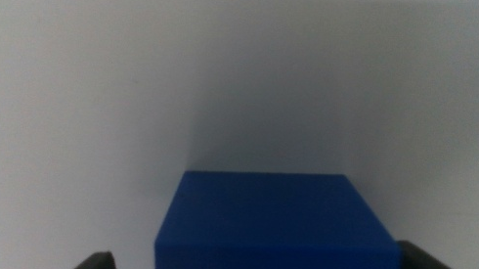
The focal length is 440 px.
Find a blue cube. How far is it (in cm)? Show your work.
Position in the image: (277, 252)
Edge pixels: (155, 258), (399, 258)
Span in pixels = 399 - 155 = 244 px
True span ≈ 5.7 cm
Distance from the camera = focal length × true span / span in pixels = 440 × 5.7 / 244 = 10.3 cm
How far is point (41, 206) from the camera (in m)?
0.154
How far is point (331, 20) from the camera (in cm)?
14.2
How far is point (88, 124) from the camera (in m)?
0.148
